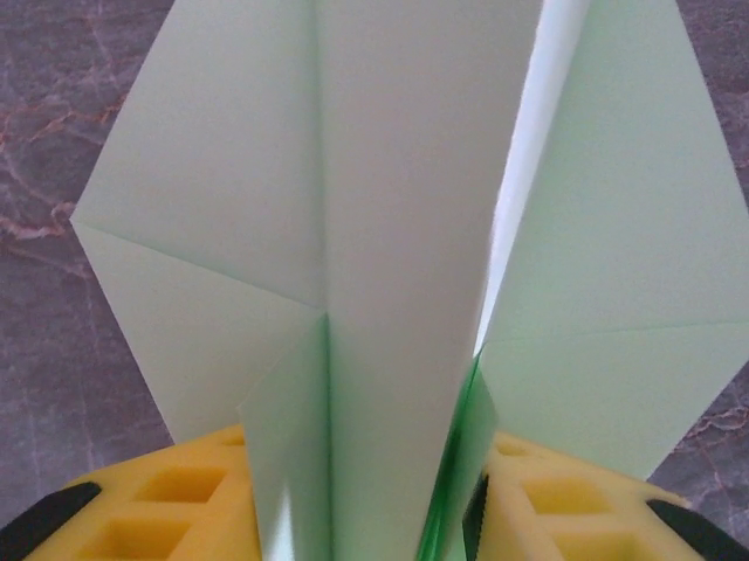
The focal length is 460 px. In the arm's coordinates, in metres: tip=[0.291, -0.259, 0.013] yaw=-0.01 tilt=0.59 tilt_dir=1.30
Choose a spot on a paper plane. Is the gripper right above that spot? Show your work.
Paper plane: pixel (410, 234)
Where the gripper would land: (374, 451)
Error right in the picture: about 0.008 m
Error up in the picture: about 0.045 m
Picture right, in the arm's axes = (cos(yaw), sin(yaw)) = (cos(-0.01), sin(-0.01)) = (1.000, -0.010)
Picture up, in the arm's axes = (-sin(yaw), cos(yaw)) = (0.010, 1.000)
Move = error right * picture right + error up * picture up = 0.008 * (1.000, -0.010) + 0.045 * (0.010, 1.000) = (0.008, 0.045) m
Target = tip + move = (0.291, -0.259) + (0.008, 0.045) = (0.299, -0.214) m
Distance to move = sqrt(0.008^2 + 0.045^2) = 0.046 m
Lined up (within 0.02 m)? 0.046 >= 0.02, so no
